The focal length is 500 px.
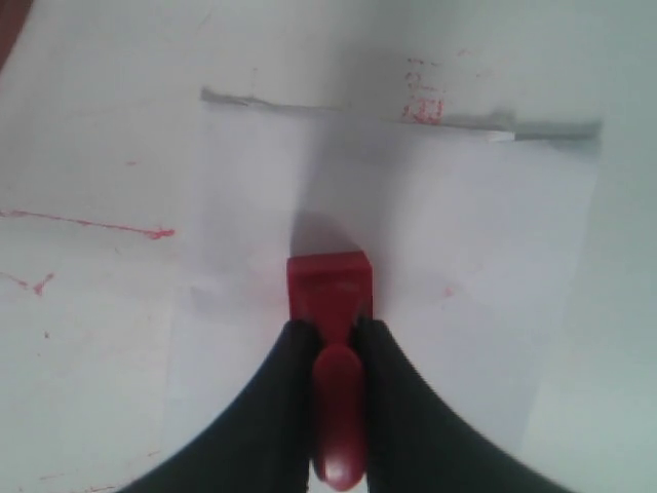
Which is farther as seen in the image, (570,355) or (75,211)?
(570,355)

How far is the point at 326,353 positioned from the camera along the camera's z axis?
0.334ft

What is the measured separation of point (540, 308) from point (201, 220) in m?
0.10

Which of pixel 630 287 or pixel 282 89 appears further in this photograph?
pixel 630 287

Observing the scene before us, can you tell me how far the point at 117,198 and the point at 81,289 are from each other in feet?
0.08

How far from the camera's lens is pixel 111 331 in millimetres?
132

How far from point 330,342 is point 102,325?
62mm

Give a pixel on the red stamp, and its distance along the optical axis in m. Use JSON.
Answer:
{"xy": [330, 285], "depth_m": 0.121}

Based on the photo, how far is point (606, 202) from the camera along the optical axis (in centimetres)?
13.9

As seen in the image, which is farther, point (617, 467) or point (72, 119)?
point (617, 467)

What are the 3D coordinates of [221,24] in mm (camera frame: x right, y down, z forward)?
(-25, -47, 119)

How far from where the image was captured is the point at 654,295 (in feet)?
0.48

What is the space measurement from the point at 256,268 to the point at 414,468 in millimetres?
77

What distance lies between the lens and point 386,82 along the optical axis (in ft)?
0.41

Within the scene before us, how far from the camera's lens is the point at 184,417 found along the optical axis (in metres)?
0.14

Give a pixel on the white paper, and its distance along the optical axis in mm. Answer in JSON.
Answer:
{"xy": [467, 257], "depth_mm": 138}

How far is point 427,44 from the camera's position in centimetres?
12.5

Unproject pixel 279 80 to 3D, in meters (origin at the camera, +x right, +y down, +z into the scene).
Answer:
(-0.011, -0.035, 0.123)

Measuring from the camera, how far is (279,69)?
123mm
